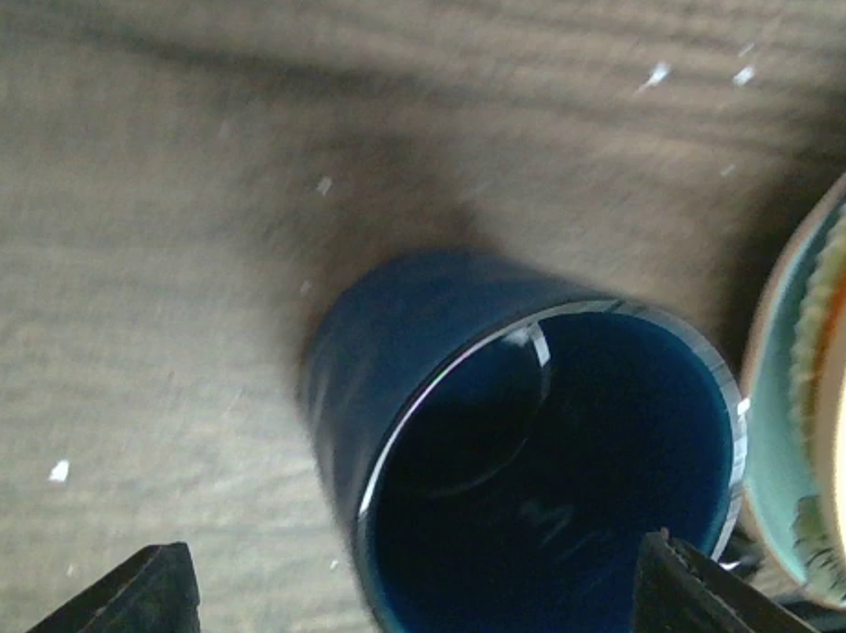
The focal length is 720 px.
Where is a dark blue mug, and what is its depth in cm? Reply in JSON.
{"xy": [516, 419], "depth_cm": 22.3}
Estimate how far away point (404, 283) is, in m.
0.18
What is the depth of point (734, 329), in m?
0.26
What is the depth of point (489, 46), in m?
0.20
